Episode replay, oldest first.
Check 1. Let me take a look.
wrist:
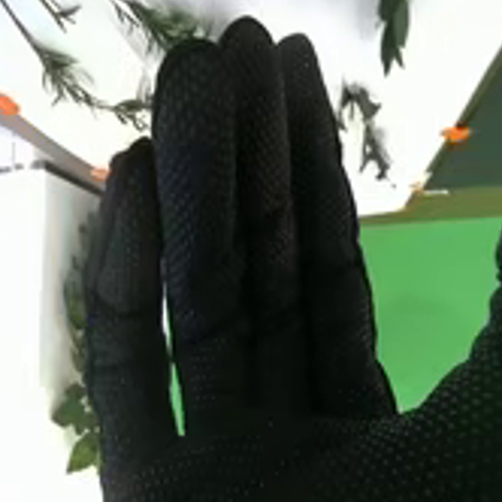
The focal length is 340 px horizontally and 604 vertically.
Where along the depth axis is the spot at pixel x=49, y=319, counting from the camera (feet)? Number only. 9.2
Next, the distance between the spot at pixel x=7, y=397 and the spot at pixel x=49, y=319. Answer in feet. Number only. 1.3
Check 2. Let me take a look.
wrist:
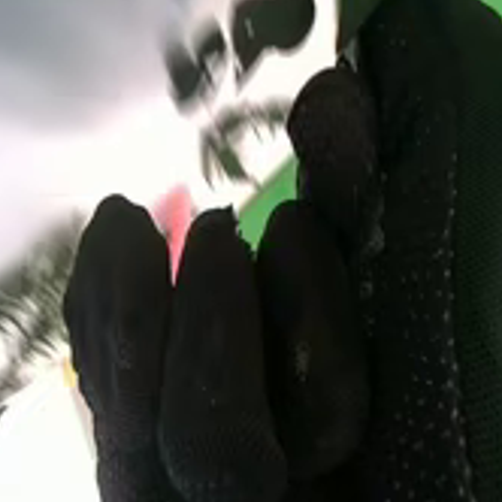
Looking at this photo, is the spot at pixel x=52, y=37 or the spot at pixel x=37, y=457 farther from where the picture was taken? spot at pixel x=37, y=457
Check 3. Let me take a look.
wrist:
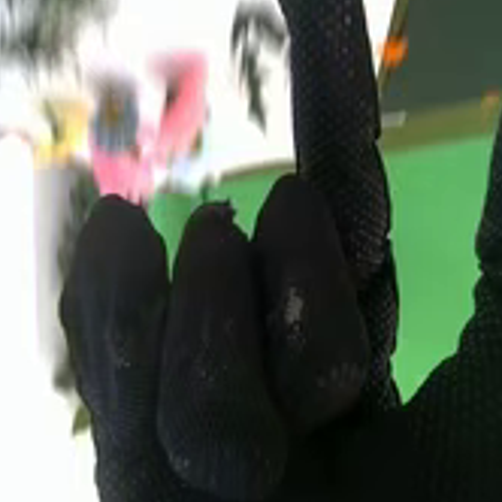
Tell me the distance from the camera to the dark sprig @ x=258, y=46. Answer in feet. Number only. 0.7
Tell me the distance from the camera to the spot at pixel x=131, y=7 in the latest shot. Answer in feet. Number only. 0.6
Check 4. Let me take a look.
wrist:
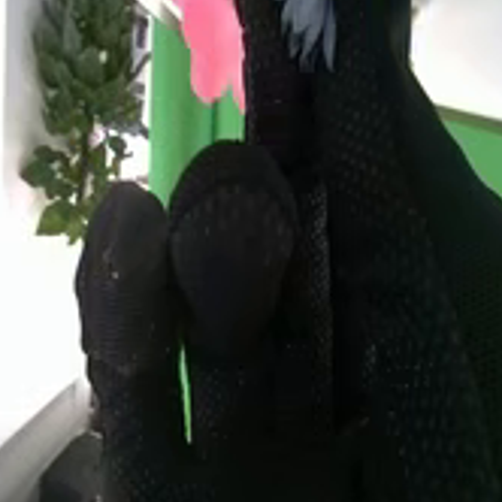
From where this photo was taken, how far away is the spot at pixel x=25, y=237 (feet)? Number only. 8.9
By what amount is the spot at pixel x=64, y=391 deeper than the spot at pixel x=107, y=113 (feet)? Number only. 1.9
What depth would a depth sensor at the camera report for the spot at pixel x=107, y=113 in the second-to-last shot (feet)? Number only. 0.8
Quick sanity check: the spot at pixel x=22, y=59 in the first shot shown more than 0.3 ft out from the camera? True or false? true
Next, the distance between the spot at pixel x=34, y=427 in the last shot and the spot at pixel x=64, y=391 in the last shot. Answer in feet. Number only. 1.0
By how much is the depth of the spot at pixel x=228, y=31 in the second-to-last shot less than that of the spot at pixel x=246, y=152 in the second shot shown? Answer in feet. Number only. 0.3
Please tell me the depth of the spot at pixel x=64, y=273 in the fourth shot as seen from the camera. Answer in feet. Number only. 10.0
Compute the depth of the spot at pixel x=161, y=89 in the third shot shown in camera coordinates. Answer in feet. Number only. 0.8
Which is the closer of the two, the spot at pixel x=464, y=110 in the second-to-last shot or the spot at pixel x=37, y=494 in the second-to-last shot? spot at pixel x=464, y=110 in the second-to-last shot
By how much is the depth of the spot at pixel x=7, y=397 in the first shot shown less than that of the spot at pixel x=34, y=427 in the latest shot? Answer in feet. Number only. 1.5
